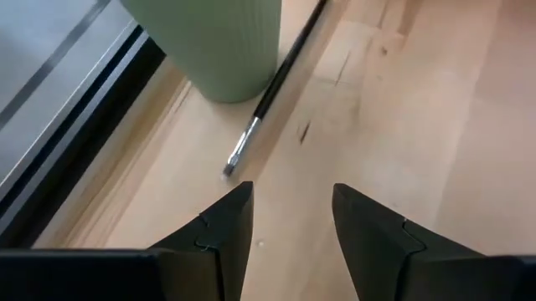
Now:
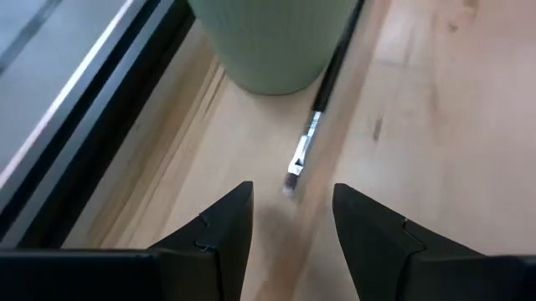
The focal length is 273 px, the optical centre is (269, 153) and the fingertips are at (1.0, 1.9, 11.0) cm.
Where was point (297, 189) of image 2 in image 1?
[232, 176]
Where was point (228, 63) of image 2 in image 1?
[191, 77]
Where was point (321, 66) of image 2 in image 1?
[266, 80]
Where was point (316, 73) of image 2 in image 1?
[262, 86]
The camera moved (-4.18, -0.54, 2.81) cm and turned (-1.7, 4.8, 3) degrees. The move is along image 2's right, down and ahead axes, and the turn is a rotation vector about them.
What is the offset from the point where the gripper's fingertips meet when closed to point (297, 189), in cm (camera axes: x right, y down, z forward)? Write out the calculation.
Same point in image 1: (232, 176)
Lens distortion: small
With the camera's turn undone = (232, 176) rotated by (1.7, -4.8, -3) degrees = (210, 171)
Parallax in x = 210 - 297 = -87 px
Pixels from centre = 210 - 269 = -59 px
Depth = (focal length * move right - pixels from centre * move ahead) / parallax = (273 * (-4.18) - (-59) * 2.81) / (-87) = (-1141.14 - (-165.79)) / (-87) = -975.35 / (-87) = 11.2 cm
Right of the camera = (x - centre x) * depth / focal length = (297 - 269) * 11.2 / 273 = 1.1 cm
Down from the camera = (y - centre y) * depth / focal length = (189 - 153) * 11.2 / 273 = 1.5 cm
Offset = (right, down, depth) - fingertips = (1.1, 1.5, 11.2) - (1.0, 1.9, 11.0) = (0.1, -0.4, 0.2) cm
Would closing now pinch that exact spot? yes
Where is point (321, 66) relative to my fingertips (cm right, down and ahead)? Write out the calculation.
Same point in image 1: (266, 80)
Lens distortion: small
With the camera's turn undone = (266, 80) rotated by (1.7, -4.8, -3) degrees = (239, 72)
Parallax in x = 239 - 321 = -82 px
Pixels from centre = 239 - 269 = -30 px
Depth = (focal length * move right - pixels from centre * move ahead) / parallax = (273 * (-4.18) - (-30) * 2.81) / (-82) = (-1141.14 - (-84.3)) / (-82) = -1056.84 / (-82) = 12.9 cm
Right of the camera = (x - centre x) * depth / focal length = (321 - 269) * 12.9 / 273 = 2.5 cm
Down from the camera = (y - centre y) * depth / focal length = (66 - 153) * 12.9 / 273 = -4.1 cm
Offset = (right, down, depth) - fingertips = (2.5, -4.1, 12.9) - (1.0, 1.9, 11.0) = (1.5, -6.0, 1.9) cm
Would closing now pinch that exact spot? no
